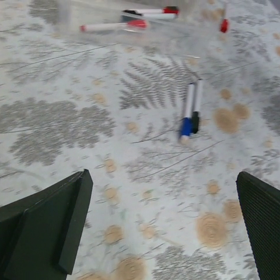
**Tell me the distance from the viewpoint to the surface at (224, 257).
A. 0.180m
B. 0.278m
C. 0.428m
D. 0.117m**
B

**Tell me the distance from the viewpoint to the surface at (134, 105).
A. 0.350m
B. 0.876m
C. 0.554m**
A

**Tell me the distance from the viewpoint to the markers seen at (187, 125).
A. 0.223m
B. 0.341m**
B

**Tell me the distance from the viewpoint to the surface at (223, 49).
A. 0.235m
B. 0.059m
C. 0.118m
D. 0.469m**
D

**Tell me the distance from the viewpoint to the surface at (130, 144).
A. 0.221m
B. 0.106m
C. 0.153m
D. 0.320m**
D

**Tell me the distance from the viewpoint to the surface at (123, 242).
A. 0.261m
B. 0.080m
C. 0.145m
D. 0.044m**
A

